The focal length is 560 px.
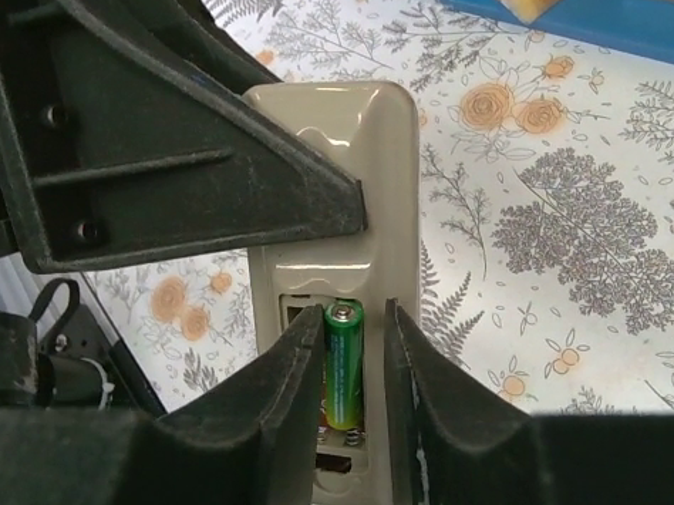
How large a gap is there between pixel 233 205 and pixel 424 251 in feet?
0.85

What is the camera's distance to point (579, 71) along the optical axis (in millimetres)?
373

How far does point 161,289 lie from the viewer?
1.615 feet

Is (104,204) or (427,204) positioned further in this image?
(427,204)

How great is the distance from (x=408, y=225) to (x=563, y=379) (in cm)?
22.0

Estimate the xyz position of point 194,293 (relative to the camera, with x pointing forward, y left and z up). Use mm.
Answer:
(473, 119, -34)

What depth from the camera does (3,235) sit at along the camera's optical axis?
14.2 cm

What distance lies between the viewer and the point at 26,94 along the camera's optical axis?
0.14m

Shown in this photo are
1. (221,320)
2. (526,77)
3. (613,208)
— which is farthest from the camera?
(221,320)

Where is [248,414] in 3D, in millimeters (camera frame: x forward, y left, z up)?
(79, 12, -23)

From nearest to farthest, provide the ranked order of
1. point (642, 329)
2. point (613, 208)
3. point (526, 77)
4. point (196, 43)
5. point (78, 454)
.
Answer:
point (78, 454) < point (196, 43) < point (642, 329) < point (613, 208) < point (526, 77)

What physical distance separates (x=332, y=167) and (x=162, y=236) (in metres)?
0.05

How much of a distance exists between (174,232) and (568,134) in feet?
0.98

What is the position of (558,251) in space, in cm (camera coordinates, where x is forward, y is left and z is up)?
(34.1, -13.7, 0.1)

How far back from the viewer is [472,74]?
1.356ft

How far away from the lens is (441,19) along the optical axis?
445 mm

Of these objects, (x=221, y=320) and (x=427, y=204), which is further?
(x=221, y=320)

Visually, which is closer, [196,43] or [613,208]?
[196,43]

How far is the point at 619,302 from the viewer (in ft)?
1.03

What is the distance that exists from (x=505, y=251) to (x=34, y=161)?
0.29 meters

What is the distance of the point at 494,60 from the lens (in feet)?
1.34

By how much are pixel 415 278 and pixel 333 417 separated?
0.155 feet

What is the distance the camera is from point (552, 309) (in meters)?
0.33
